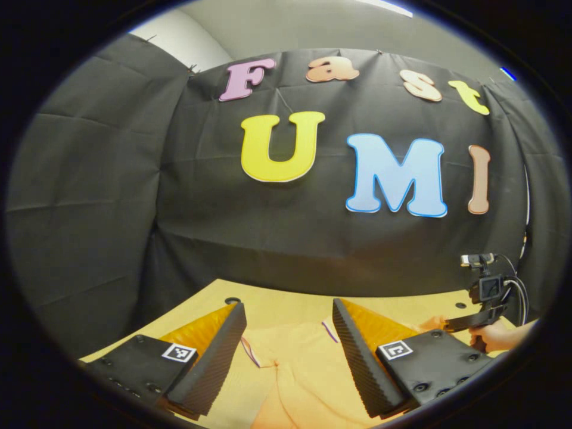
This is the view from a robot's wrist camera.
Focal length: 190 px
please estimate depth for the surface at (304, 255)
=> Close to 67.8 centimeters.
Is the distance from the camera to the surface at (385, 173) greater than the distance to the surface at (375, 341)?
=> Yes
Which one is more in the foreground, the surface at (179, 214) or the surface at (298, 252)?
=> The surface at (298, 252) is closer to the camera.
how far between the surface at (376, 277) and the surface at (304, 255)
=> Straight line: 29.6 centimeters.
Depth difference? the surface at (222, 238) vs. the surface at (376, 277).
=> Around 12.3 centimeters deeper.
